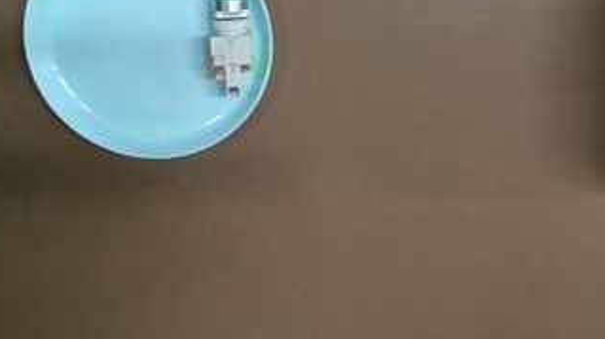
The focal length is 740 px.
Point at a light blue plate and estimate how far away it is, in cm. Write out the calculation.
Location: (116, 29)
Edge pixels: (23, 38), (272, 38)
Apparent span = 272 - 23 = 249 px
Real span ≈ 18.6 cm
Distance = focal length * real span / apparent span = 740 * 18.6 / 249 = 55.3 cm
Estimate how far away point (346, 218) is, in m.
0.630
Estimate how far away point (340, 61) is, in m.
0.592
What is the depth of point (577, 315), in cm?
67.5
